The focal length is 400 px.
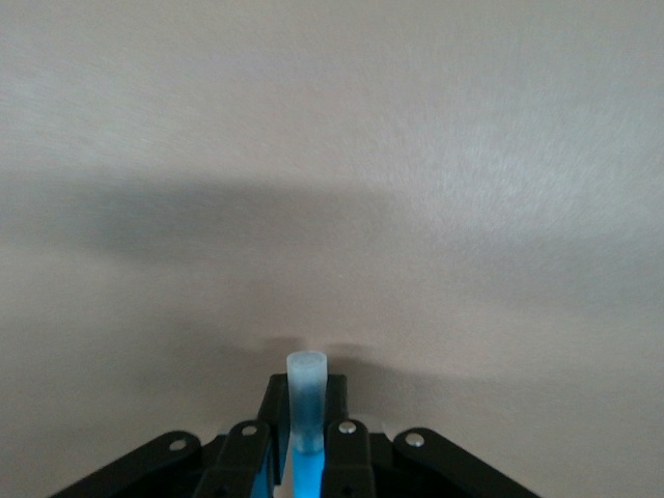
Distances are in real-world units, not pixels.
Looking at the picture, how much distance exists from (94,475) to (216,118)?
127mm

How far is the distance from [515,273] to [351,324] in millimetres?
72

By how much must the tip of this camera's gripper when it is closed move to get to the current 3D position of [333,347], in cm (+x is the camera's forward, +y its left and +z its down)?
(1.0, -1.0, -1.8)

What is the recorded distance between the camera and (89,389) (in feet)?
0.594

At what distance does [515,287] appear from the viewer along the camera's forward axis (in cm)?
16.8

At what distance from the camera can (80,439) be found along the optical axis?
184 millimetres

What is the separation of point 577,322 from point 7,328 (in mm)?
250

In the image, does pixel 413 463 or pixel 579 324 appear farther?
pixel 579 324

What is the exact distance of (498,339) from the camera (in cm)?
17.1

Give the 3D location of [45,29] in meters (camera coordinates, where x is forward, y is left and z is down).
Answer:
(0.160, 0.116, -0.089)

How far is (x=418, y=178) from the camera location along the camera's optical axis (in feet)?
0.536

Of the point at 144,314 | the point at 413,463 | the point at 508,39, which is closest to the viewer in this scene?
the point at 413,463

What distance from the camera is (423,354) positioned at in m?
0.173

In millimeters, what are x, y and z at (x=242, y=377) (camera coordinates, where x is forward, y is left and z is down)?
(178, 41, 56)

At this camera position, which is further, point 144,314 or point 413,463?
point 144,314

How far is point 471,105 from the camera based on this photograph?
158mm

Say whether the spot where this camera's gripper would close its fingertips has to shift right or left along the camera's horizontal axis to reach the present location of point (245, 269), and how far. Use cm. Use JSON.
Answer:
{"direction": "left", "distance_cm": 2.7}

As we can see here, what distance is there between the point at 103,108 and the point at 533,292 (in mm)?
194

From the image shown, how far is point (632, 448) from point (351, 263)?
149 millimetres

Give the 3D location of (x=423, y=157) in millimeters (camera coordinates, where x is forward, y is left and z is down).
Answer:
(162, -36, -38)

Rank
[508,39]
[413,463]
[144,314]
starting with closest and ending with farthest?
1. [413,463]
2. [508,39]
3. [144,314]

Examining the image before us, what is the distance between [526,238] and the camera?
165 mm

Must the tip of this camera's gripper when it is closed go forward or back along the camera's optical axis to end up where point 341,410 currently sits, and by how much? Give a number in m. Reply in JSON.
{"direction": "back", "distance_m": 0.032}

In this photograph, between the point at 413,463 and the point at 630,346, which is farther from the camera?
the point at 630,346

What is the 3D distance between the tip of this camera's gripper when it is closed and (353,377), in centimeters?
2.3

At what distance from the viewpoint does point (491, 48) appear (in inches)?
6.11

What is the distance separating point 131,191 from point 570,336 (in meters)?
0.196
